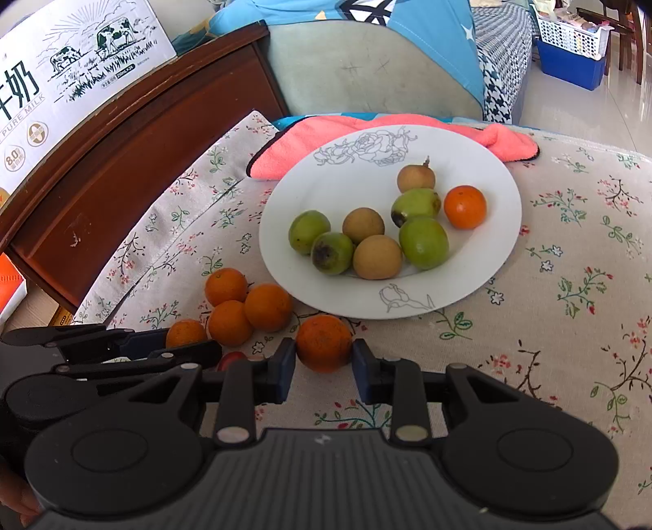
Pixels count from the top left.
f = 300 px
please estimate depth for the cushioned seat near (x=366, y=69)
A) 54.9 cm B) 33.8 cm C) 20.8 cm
B) 33.8 cm
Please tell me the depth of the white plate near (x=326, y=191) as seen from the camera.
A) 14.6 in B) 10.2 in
B) 10.2 in
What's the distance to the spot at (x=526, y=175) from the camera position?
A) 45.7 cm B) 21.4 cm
B) 21.4 cm
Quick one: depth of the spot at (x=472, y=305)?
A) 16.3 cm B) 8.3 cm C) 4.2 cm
A) 16.3 cm
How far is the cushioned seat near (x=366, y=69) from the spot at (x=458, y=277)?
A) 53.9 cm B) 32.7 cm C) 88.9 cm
B) 32.7 cm
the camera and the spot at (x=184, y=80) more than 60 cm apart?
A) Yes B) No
B) No
